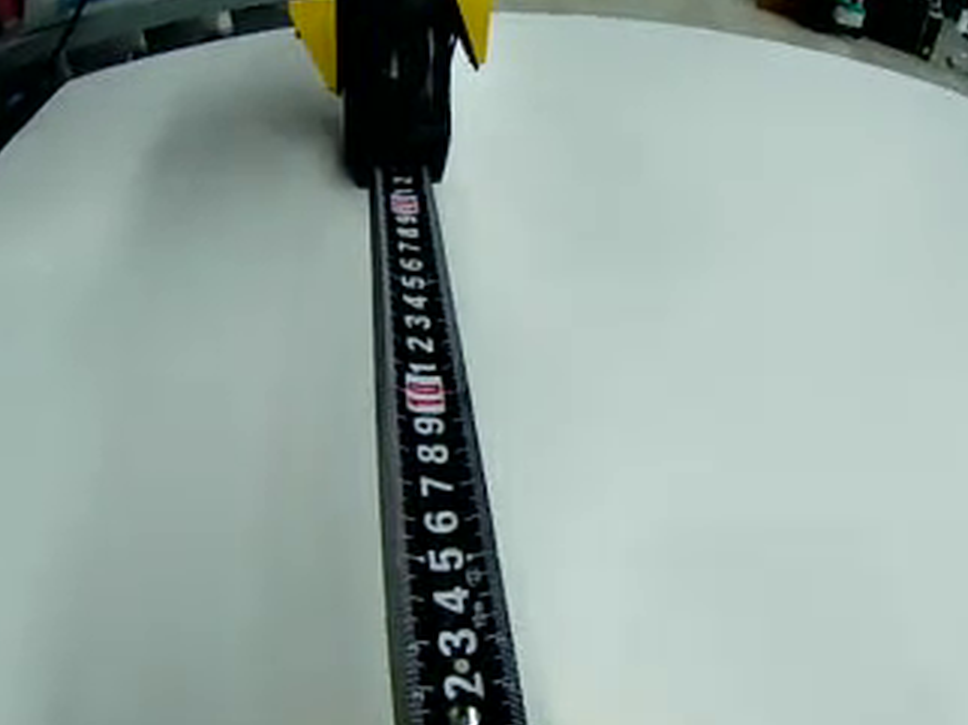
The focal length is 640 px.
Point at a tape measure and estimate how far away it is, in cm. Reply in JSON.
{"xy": [458, 687], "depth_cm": 12.4}
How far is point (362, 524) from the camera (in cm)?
16.3
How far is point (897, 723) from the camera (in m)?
0.132
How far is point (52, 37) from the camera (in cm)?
66.7
